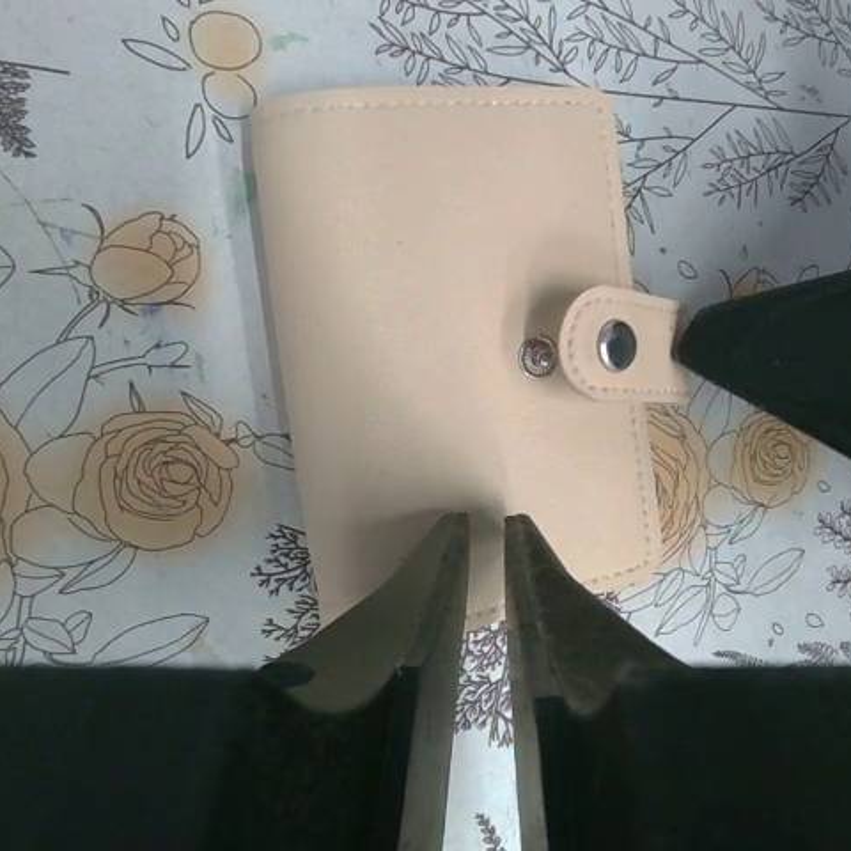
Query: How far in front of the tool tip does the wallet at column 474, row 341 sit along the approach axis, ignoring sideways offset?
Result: 27 mm.
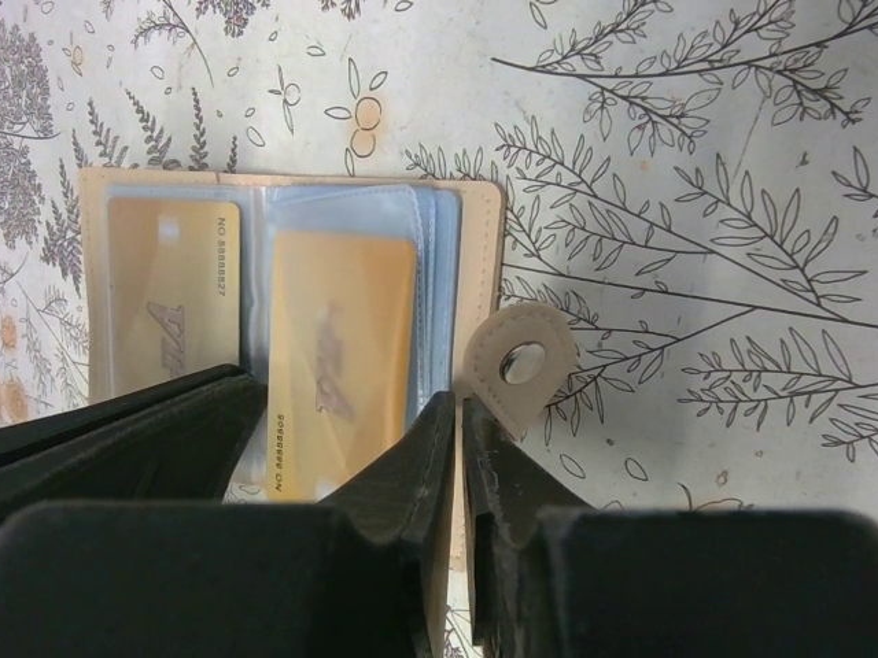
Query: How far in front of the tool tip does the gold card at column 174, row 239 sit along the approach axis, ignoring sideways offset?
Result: 69 mm.
